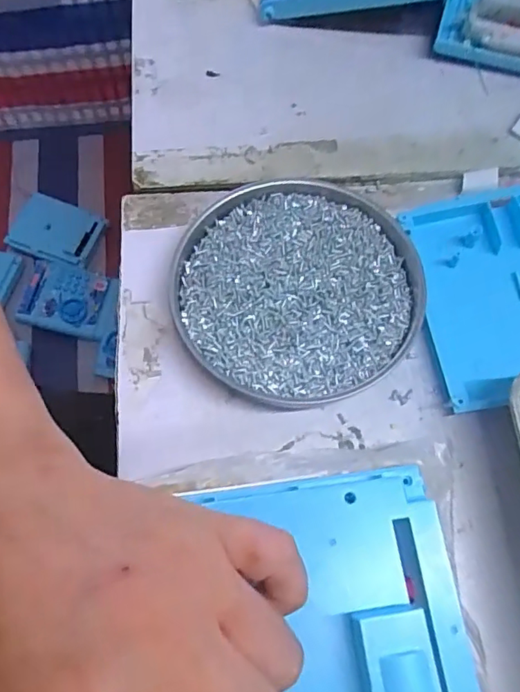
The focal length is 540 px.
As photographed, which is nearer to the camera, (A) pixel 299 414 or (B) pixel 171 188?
(A) pixel 299 414

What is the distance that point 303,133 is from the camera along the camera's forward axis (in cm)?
36.0

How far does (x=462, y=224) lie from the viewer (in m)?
0.329

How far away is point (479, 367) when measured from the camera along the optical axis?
0.304 meters

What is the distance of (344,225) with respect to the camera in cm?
32.2

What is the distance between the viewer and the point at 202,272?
310 millimetres

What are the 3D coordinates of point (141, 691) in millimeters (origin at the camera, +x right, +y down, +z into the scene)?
(-30, 89, 139)

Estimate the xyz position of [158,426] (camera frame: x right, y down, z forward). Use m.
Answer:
(-0.055, 0.043, 0.291)

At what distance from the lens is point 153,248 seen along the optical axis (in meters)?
0.331

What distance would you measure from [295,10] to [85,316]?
0.733 metres

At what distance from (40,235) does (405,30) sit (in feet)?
2.787

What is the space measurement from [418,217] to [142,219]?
0.170 meters

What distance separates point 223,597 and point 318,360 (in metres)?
0.153

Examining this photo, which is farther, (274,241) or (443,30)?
(443,30)

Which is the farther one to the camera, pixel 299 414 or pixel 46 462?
pixel 299 414

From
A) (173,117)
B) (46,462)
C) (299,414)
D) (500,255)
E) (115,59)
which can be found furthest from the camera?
(115,59)

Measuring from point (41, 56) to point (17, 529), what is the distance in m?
1.116

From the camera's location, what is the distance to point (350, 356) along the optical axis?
29.4cm

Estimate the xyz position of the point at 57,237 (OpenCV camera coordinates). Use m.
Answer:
(-0.395, -0.212, 1.058)

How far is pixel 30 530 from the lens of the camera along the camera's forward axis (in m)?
0.163

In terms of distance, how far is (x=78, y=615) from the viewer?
0.143 metres

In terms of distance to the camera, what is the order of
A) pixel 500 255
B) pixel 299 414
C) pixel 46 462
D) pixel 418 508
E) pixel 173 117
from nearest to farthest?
pixel 46 462
pixel 418 508
pixel 299 414
pixel 500 255
pixel 173 117

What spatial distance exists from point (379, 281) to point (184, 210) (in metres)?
0.129
